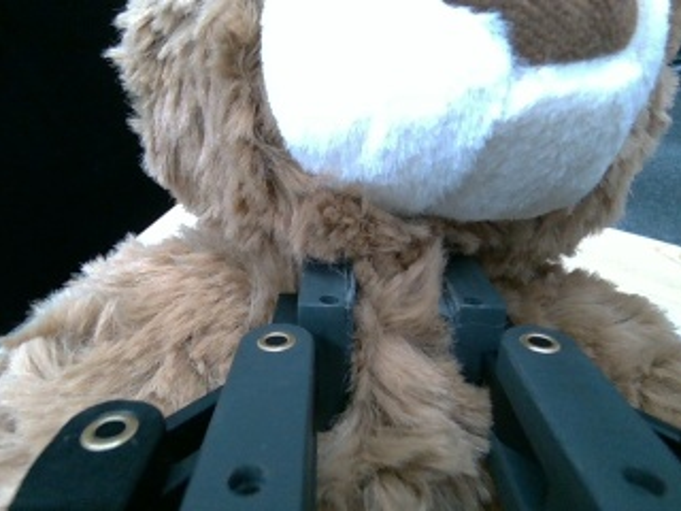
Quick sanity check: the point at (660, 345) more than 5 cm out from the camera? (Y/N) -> Y
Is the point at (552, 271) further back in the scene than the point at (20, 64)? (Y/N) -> N
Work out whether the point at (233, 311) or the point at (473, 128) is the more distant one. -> the point at (233, 311)
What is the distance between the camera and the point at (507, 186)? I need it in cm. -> approximately 8.0 cm
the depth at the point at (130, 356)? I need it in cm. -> approximately 8.8 cm
